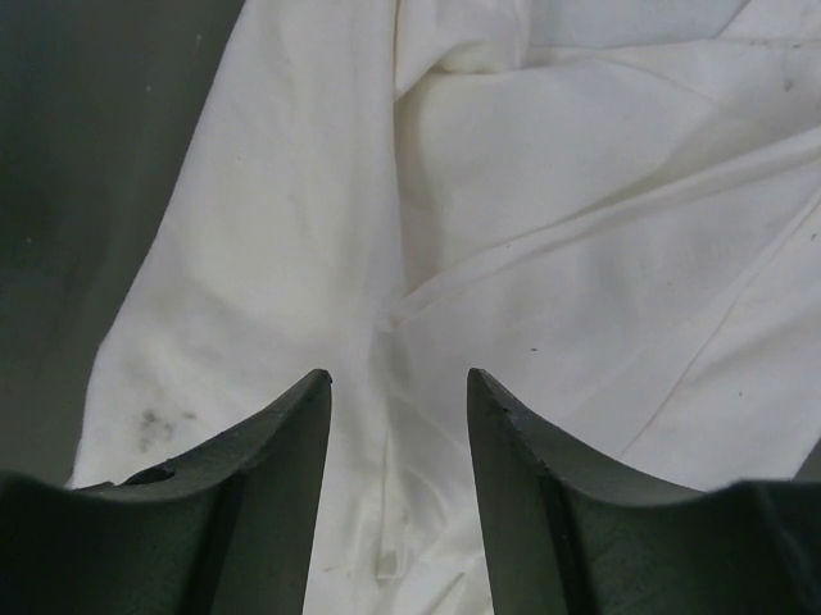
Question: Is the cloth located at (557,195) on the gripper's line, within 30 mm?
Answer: nope

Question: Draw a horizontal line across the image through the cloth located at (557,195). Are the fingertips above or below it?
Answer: below

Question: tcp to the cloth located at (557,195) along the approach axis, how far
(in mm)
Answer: 61 mm

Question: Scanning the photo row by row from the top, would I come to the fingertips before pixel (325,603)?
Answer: yep

